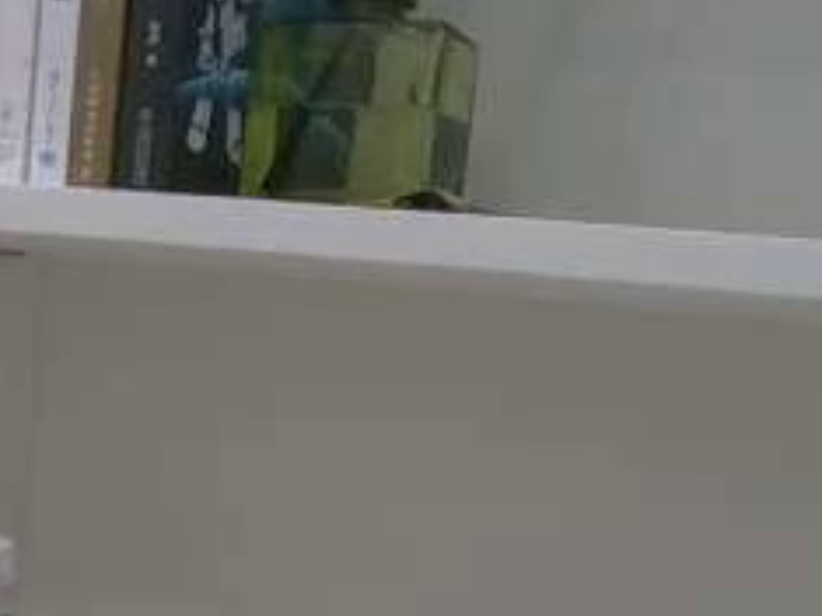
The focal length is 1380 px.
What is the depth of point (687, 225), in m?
0.651
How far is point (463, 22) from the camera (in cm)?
68.2
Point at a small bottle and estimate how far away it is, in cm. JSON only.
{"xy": [362, 96], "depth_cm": 57.3}
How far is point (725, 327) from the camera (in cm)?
64.1
